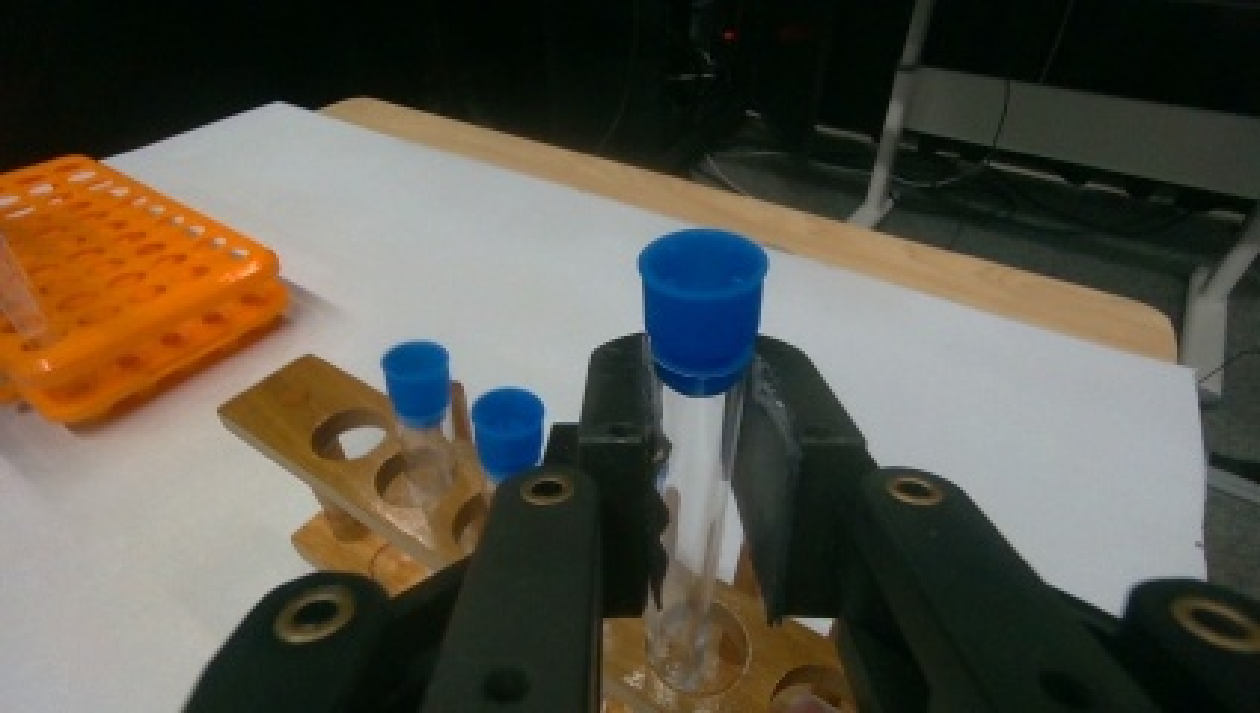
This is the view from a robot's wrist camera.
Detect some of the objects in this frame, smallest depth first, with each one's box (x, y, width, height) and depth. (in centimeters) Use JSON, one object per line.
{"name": "clear plastic tube", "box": [398, 419, 57, 95], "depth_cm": 17.1}
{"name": "wooden test tube rack", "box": [220, 354, 636, 359], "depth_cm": 20.0}

